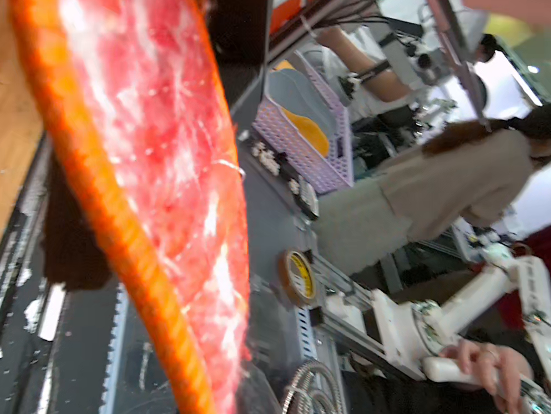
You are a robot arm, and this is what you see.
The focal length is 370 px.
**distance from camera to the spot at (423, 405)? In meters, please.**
The image puts the spot at (423, 405) at a depth of 0.833 m.

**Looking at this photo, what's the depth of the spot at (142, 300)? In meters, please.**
The spot at (142, 300) has a depth from the camera of 0.068 m.

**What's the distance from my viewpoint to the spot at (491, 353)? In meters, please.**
Seen from the camera, the spot at (491, 353) lies at a depth of 0.717 m.

